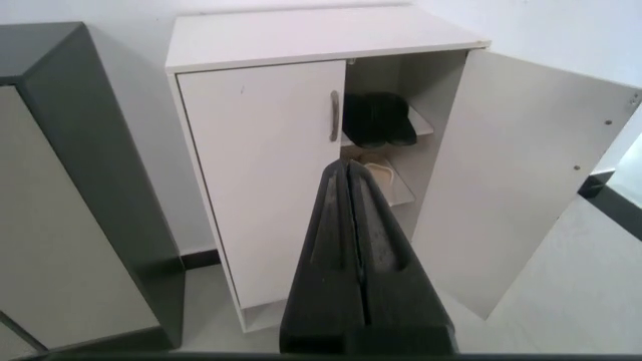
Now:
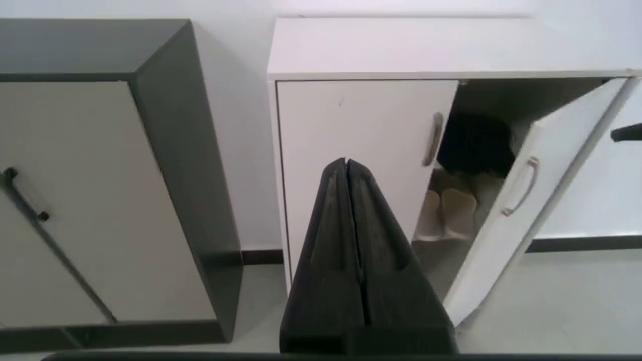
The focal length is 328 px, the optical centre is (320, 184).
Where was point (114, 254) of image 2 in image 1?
[32, 274]
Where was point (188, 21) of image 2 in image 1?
[81, 24]
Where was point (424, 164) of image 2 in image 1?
[331, 140]
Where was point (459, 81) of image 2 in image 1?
[347, 61]
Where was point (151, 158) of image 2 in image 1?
[58, 164]
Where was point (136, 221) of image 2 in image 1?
[52, 233]
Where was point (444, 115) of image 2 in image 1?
[339, 93]
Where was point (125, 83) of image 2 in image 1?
[13, 88]
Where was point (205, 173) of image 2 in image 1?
[125, 179]
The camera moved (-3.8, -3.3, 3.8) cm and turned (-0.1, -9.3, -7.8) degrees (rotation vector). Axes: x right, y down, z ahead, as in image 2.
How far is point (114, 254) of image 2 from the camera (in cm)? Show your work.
Same point in image 1: (32, 274)
Lens distortion: small
With the camera's turn undone = (32, 274) rotated by (0.1, 9.3, 7.8) degrees = (107, 231)
Shift in y = 231 - 254 = -23 px
Pixels from centre = 231 - 184 = 47 px
Depth = (focal length × move down - pixels from centre × move ahead) / shift = (328 × (-3.3) - 47 × 3.8) / (-23) = (-1082.4 - 178.6) / (-23) = -1261 / (-23) = 54.8 cm
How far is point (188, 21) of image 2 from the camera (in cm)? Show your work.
Same point in image 1: (81, 24)
Lens distortion: small
With the camera's turn undone = (81, 24) rotated by (0.1, 9.3, 7.8) degrees = (175, 13)
Shift in x = 175 - 188 = -13 px
Pixels from centre = 175 - 320 = -145 px
Depth = (focal length × move right - pixels from centre × move ahead) / shift = (328 × (-3.8) - (-145) × 3.8) / (-13) = (-1246.4 - (-551)) / (-13) = -695.4 / (-13) = 53.5 cm
